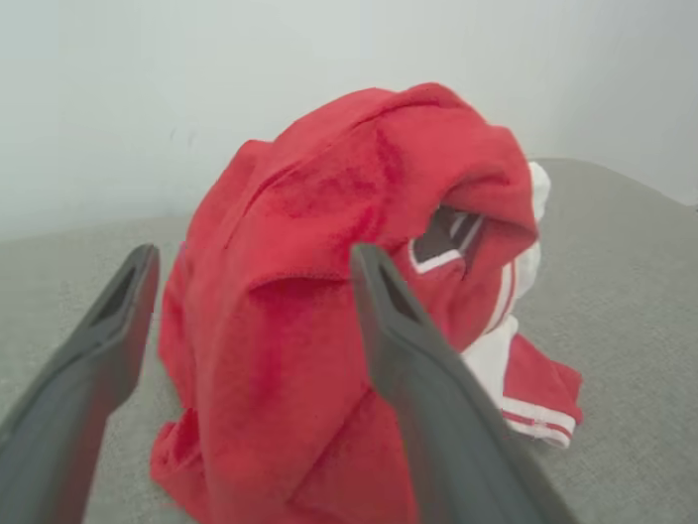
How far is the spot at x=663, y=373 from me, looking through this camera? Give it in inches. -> 13.3
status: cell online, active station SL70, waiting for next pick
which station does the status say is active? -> Station SL70
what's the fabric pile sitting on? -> It's on a plain grey surface with a pale wall behind it.
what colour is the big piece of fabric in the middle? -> It's red.
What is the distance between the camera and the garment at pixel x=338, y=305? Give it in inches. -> 6.0
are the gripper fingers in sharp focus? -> No, the gripper fingers look blurry.
